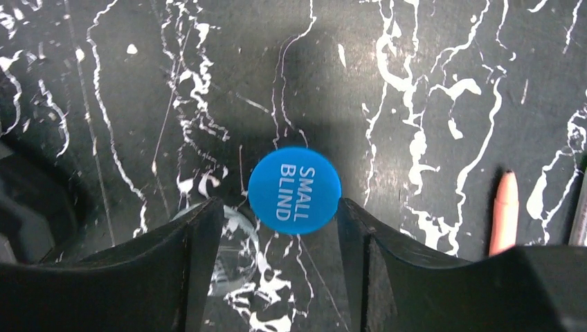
How far is the blue button in front of your fingers, counting only the gripper's forward direction? -> 1.3 cm
How far should the hand move laterally to line up with the blue button? -> 0.8 cm to the right
